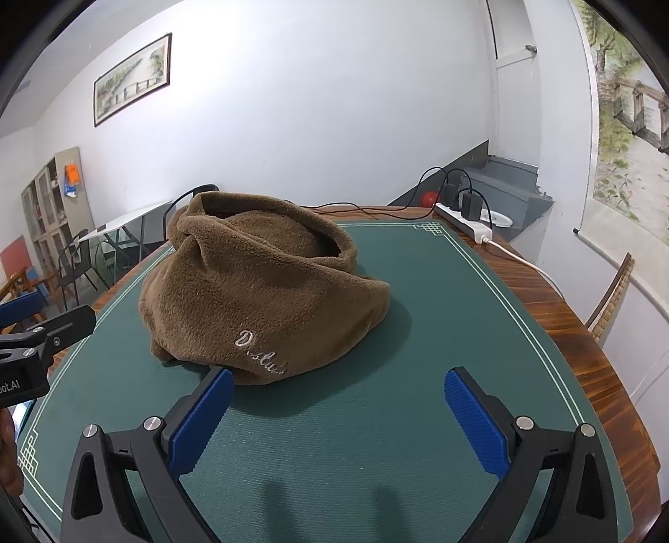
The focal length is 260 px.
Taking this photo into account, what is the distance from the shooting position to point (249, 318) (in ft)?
0.681

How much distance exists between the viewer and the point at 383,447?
7.07 inches

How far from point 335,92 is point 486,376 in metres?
2.097

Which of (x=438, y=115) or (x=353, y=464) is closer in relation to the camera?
(x=353, y=464)

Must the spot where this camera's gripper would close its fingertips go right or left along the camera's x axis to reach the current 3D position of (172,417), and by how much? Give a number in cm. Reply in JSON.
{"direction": "left", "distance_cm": 5.8}

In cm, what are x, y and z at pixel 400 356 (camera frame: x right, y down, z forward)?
(6.7, 6.7, 26.5)

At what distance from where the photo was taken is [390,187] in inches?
77.18

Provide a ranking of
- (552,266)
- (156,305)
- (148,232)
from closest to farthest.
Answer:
(156,305) → (552,266) → (148,232)

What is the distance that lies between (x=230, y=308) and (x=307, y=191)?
1.999m

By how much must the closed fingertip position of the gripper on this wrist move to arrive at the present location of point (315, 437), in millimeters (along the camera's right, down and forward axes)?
(-20, 83, 62)

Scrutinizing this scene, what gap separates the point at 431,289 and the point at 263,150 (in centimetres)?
199.1

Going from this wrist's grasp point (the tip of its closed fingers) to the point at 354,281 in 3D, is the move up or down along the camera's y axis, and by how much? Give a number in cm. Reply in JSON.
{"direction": "up", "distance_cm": 5.0}

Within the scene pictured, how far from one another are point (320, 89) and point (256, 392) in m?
2.109

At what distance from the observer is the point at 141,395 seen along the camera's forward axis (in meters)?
0.213

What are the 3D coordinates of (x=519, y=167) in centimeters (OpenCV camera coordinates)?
(127.4, -89.5, 131.5)

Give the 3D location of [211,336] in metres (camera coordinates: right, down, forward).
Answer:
(-0.106, 0.036, 0.196)

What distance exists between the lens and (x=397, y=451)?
17.6 centimetres

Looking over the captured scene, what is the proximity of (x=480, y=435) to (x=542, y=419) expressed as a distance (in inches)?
7.71

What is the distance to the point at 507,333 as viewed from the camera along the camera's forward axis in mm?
278

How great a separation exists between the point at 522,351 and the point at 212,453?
35.0 cm

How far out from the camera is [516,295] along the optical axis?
0.349 metres

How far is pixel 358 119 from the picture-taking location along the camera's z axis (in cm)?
165.4

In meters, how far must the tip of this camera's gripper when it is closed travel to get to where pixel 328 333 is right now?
0.118

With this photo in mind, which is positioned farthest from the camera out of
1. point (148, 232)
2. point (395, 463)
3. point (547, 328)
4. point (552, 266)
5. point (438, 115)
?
point (148, 232)

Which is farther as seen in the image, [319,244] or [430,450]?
[319,244]

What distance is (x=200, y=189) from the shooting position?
1.907 m

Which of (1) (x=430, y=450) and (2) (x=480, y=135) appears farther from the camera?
(2) (x=480, y=135)
